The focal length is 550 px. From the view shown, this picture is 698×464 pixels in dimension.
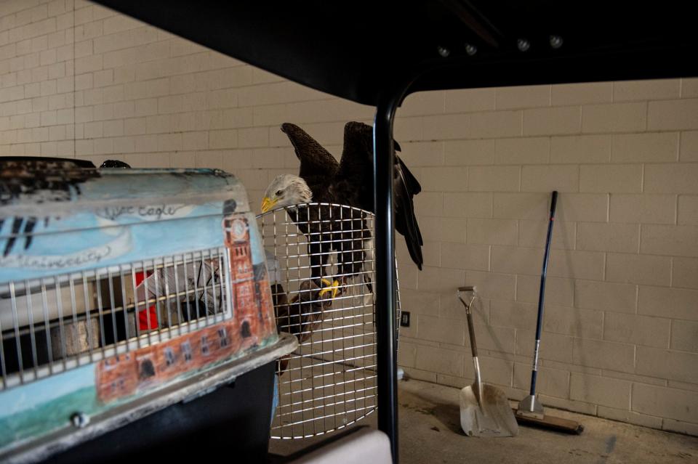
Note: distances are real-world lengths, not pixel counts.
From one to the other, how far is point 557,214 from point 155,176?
2.78 meters

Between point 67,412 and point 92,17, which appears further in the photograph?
point 92,17

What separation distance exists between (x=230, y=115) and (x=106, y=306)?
3805 millimetres

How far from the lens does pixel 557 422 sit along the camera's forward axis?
2.96m

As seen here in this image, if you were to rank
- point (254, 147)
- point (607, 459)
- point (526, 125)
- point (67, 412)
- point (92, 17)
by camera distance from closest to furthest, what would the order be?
point (67, 412)
point (607, 459)
point (526, 125)
point (254, 147)
point (92, 17)

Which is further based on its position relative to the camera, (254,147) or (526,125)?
(254,147)

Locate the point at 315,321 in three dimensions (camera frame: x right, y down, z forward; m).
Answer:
(-0.13, 0.34, 2.12)

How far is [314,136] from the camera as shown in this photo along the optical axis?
3.96m

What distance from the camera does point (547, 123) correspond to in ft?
10.2

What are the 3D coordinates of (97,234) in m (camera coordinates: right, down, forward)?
(-0.30, 0.00, 0.65)

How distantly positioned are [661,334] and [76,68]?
211 inches

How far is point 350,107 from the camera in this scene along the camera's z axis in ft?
12.4

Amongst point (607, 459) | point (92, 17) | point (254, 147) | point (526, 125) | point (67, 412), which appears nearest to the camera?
point (67, 412)

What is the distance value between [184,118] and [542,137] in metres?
2.97

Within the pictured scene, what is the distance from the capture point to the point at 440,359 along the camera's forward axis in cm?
362

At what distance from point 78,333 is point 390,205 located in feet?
1.73

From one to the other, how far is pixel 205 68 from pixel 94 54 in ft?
4.79

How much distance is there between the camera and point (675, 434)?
292cm

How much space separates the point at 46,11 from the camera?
5508mm

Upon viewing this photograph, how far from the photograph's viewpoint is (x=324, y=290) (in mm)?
2049

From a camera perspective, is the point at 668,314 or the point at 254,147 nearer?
the point at 668,314

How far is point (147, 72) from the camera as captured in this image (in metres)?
4.82

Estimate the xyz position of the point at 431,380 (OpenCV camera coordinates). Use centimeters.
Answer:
(55, 99, 367)
